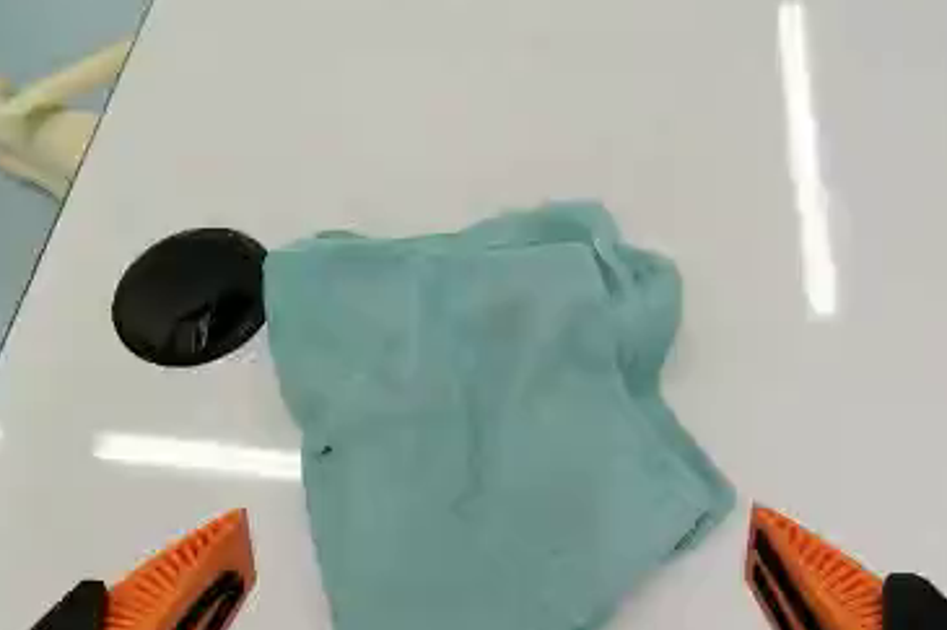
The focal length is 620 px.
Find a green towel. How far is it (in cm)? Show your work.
Location: (504, 473)
Edge pixels: (307, 490), (663, 406)
Apparent span = sqrt((663 - 307)^2 + (490 - 406)^2) = 366 px
Real span: about 16.6 cm
Distance = focal length * real span / apparent span = 620 * 16.6 / 366 = 28.1 cm
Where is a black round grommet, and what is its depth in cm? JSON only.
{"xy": [188, 304], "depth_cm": 33.7}
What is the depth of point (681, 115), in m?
0.392
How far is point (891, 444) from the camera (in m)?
0.301
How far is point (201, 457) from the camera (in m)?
0.302
